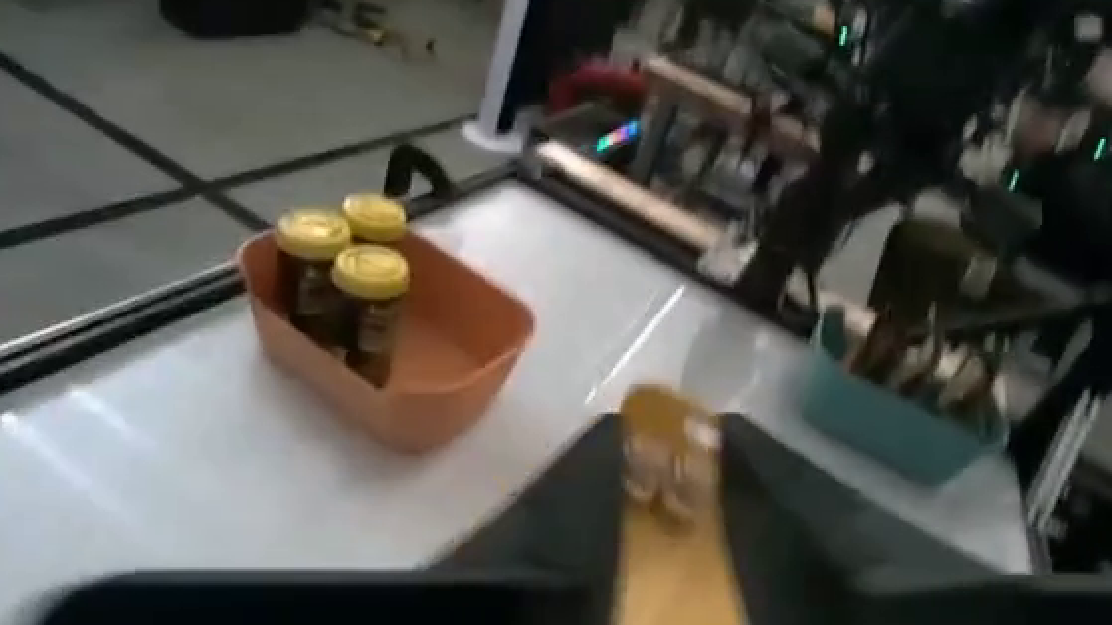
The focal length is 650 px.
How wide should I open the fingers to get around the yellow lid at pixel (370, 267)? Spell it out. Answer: five centimetres
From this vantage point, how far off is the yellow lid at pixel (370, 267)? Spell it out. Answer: forty-five centimetres
